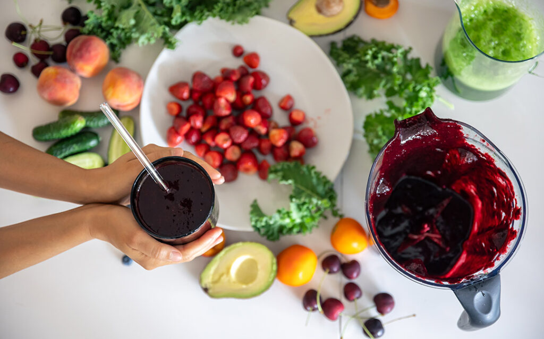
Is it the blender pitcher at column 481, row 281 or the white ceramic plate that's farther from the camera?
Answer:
the white ceramic plate
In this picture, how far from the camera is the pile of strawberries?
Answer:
about 71.7 centimetres
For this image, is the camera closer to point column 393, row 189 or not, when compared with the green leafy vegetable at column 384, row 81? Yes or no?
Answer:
yes
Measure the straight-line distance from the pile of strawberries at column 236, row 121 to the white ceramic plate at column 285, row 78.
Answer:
about 8.5 centimetres
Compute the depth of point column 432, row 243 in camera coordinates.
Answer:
about 54.4 centimetres
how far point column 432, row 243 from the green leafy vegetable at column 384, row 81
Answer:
about 21.9 centimetres
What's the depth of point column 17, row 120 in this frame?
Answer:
about 72.9 centimetres
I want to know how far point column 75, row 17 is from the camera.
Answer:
about 73.3 centimetres
